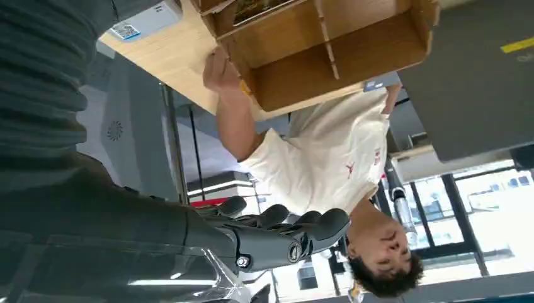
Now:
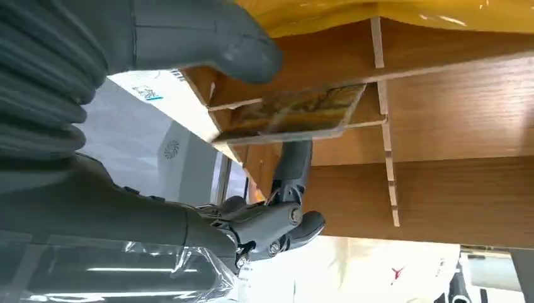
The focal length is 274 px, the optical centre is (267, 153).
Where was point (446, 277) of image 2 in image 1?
[381, 162]
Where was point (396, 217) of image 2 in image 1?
[335, 72]
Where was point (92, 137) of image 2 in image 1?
hidden
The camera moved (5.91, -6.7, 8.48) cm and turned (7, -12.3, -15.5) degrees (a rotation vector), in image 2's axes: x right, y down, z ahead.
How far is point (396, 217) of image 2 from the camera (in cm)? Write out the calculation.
In image 1: (335, 72)
Lens distortion: small
Without the rotation = (335, 72) rotated by (-7, 12.3, 15.5) degrees = (415, 132)
Parallax in y = 132 - 217 = -85 px
Pixels from centre = 132 - 153 = -21 px
Depth = (focal length * move down - pixels from centre * move ahead) / parallax = (274 * (-6.7) - (-21) * 8.48) / (-85) = (-1835.8 - (-178.08)) / (-85) = -1657.72 / (-85) = 19.5 cm
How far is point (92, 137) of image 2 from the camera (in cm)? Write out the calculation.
In image 1: hidden, so can't triangulate
Depth by eye: about 247.5 cm
